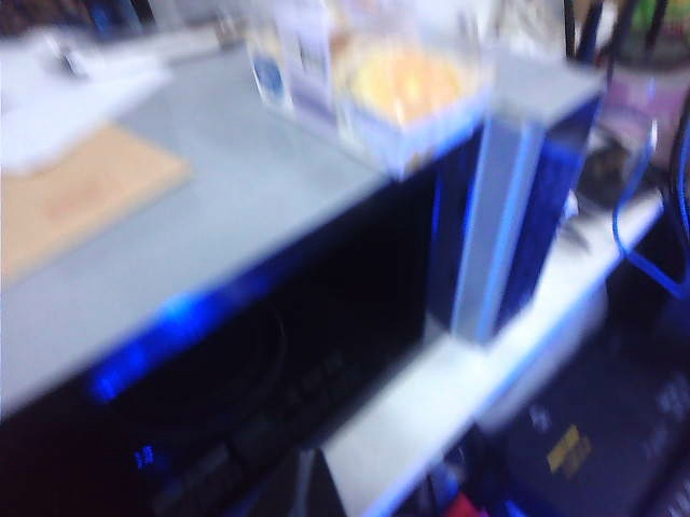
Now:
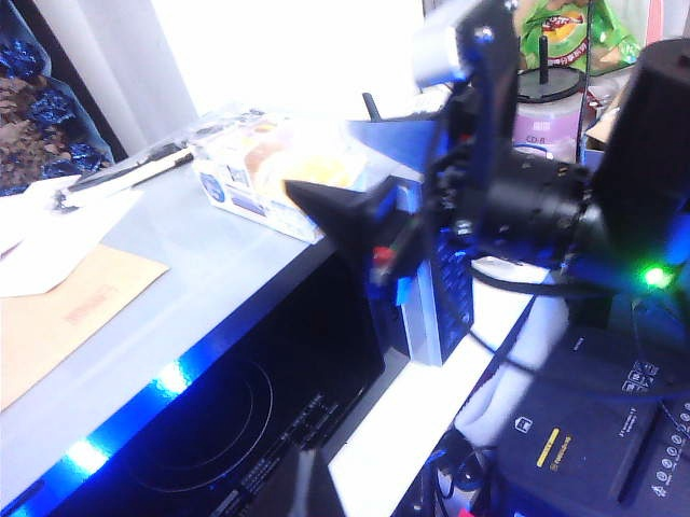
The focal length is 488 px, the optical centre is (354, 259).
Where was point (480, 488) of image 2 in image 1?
[473, 470]
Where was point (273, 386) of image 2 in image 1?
[287, 334]
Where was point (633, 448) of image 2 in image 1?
[655, 469]
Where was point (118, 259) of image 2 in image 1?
[127, 148]
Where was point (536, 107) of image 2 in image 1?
[637, 72]
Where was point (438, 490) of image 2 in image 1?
hidden
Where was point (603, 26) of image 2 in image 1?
out of view
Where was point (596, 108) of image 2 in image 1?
out of view
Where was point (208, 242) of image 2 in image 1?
[250, 150]
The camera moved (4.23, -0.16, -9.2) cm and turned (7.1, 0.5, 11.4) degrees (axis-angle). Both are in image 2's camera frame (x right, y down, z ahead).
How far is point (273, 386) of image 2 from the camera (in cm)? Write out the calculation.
Same point in image 1: (287, 334)
Lens distortion: small
With the camera's turn undone = (287, 334) rotated by (-7.1, -0.5, -11.4) degrees = (303, 410)
Shift in x = 303 − 273 = 30 px
Pixels from centre = 303 − 354 = -51 px
Depth = (focal length × move right − pixels from centre × move ahead) / shift = (488 × 4.23 − (-51) × (-9.2)) / 30 = (2064.24 − 469.2) / 30 = 1595.04 / 30 = 53.2 cm
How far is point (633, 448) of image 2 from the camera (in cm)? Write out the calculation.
Same point in image 1: (655, 469)
Lens distortion: small
With the camera's turn undone = (655, 469) rotated by (-7.1, -0.5, -11.4) degrees = (709, 475)
Shift in x = 709 − 633 = 76 px
Pixels from centre = 709 − 354 = 355 px
Depth = (focal length × move right − pixels from centre × move ahead) / shift = (488 × 4.23 − 355 × (-9.2)) / 76 = (2064.24 − (-3266)) / 76 = 5330.24 / 76 = 70.1 cm
